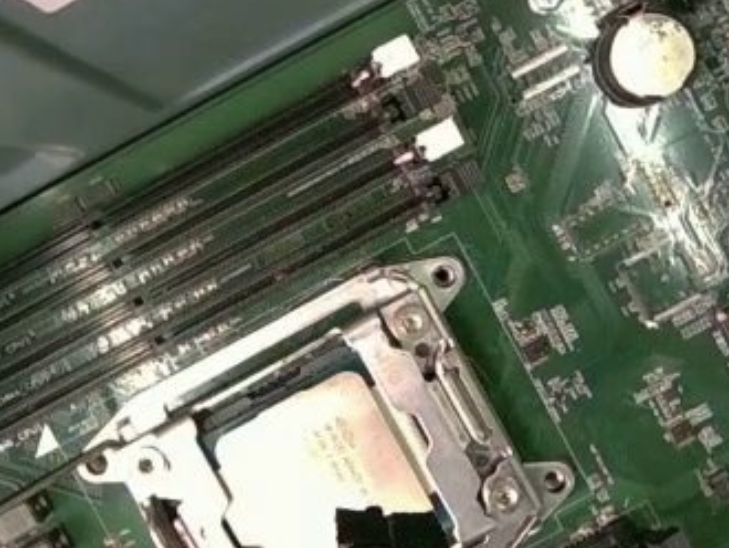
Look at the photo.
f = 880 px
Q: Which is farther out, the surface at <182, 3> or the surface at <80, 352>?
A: The surface at <80, 352>.
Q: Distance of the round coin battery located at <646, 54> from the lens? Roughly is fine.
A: 200 millimetres.
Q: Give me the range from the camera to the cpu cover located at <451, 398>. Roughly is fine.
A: 205 millimetres.
